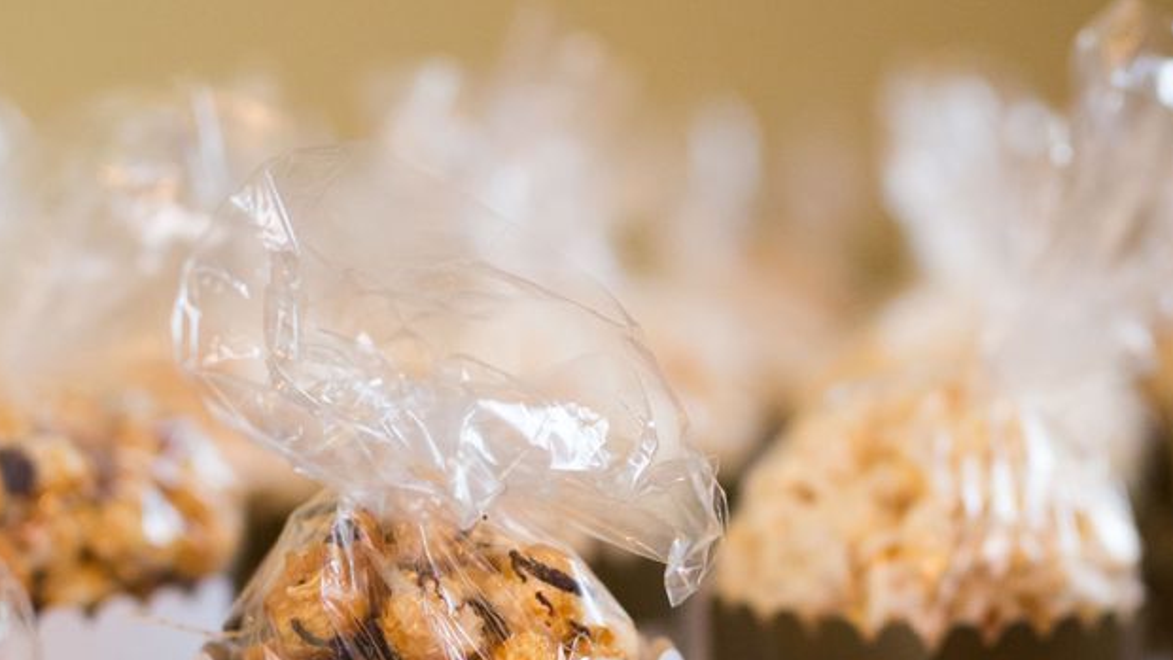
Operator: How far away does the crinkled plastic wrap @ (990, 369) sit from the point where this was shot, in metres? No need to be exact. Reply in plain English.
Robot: The crinkled plastic wrap @ (990, 369) appears at a camera distance of 0.67 m.
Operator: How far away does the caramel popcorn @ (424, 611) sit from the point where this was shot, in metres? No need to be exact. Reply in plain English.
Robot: The caramel popcorn @ (424, 611) appears at a camera distance of 0.55 m.
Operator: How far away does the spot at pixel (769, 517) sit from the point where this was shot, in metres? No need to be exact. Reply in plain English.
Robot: The spot at pixel (769, 517) appears at a camera distance of 0.65 m.
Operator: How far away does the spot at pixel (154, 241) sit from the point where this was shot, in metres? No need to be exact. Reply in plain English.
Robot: The spot at pixel (154, 241) appears at a camera distance of 0.70 m.
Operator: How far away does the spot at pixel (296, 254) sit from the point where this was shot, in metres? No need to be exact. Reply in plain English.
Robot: The spot at pixel (296, 254) appears at a camera distance of 0.56 m.
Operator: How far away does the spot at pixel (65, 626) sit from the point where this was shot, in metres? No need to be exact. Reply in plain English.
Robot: The spot at pixel (65, 626) appears at a camera distance of 0.62 m.
